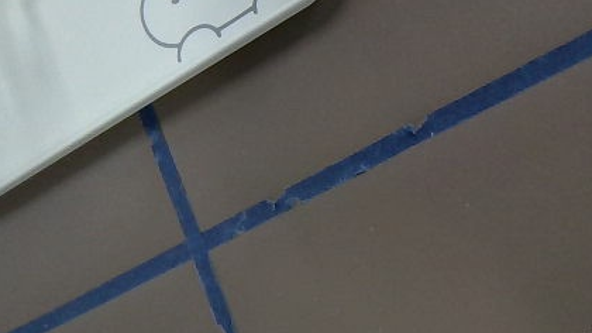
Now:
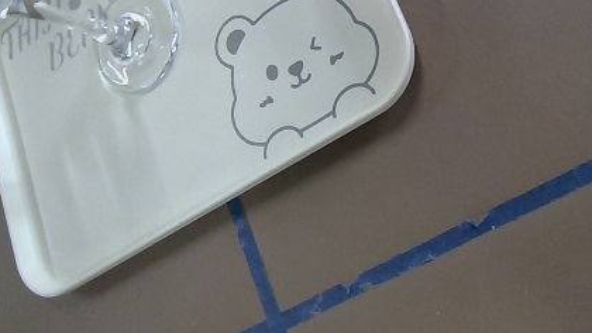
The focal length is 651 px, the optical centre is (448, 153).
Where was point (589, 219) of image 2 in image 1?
[538, 122]
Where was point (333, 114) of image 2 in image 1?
[253, 10]
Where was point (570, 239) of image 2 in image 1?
[516, 144]
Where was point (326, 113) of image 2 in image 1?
[246, 9]
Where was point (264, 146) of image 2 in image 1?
[177, 47]
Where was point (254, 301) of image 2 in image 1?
[171, 220]
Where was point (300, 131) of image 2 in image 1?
[218, 30]
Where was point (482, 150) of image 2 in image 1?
[421, 47]
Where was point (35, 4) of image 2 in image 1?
out of view
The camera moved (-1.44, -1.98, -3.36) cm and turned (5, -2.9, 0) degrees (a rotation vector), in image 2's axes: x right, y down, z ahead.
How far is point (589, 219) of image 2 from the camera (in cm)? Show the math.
Match in image 1: (538, 122)
Lens distortion: small
Corrected for the turn = (538, 122) rotated by (-5, 2.9, 0) degrees = (572, 179)
Disparity in y = 179 - 219 = -40 px
Pixels from centre = 179 - 153 = 26 px
Depth = (focal length × move down - pixels from centre × move ahead) / disparity = (651 × (-1.98) - 26 × (-3.36)) / (-40) = (-1288.98 - (-87.36)) / (-40) = -1201.62 / (-40) = 30.0 cm
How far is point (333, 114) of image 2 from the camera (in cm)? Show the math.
Match in image 1: (253, 10)
Lens distortion: small
Corrected for the turn = (253, 10) rotated by (-5, 2.9, 0) degrees = (291, 70)
Disparity in y = 70 - 114 = -44 px
Pixels from centre = 70 - 153 = -83 px
Depth = (focal length × move down - pixels from centre × move ahead) / disparity = (651 × (-1.98) - (-83) × (-3.36)) / (-44) = (-1288.98 - 278.88) / (-44) = -1567.86 / (-44) = 35.6 cm
